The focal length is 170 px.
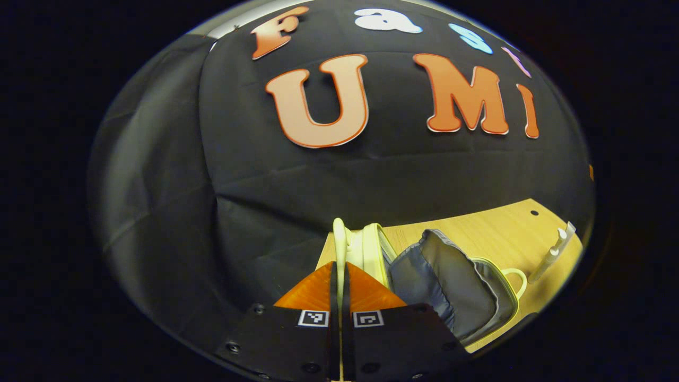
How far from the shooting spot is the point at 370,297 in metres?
0.084

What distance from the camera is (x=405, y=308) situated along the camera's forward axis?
6.2cm

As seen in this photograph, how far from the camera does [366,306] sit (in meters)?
0.074

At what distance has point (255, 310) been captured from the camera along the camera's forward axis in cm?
5.7

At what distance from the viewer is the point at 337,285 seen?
0.101 meters

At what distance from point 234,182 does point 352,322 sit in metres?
0.549

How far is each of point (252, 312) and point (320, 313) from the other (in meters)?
0.035

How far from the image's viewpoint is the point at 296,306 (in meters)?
0.072

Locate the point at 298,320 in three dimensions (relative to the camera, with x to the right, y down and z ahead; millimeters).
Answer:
(-18, 65, 55)

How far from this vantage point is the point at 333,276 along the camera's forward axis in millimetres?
112

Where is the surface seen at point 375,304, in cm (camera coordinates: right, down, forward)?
(2.1, 7.1, 7.5)

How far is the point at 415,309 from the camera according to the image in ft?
0.195

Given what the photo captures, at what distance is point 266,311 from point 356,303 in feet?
0.164

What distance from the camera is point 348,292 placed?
0.297 feet

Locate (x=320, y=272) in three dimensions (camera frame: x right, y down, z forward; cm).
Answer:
(-1.4, 6.9, 11.8)
